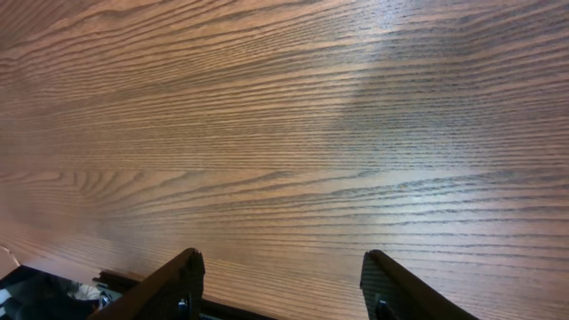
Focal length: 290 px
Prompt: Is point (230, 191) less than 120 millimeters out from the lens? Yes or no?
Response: no

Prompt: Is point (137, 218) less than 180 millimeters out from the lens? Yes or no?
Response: no

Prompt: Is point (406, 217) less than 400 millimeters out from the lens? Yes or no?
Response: yes

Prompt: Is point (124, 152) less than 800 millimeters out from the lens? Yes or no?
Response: yes

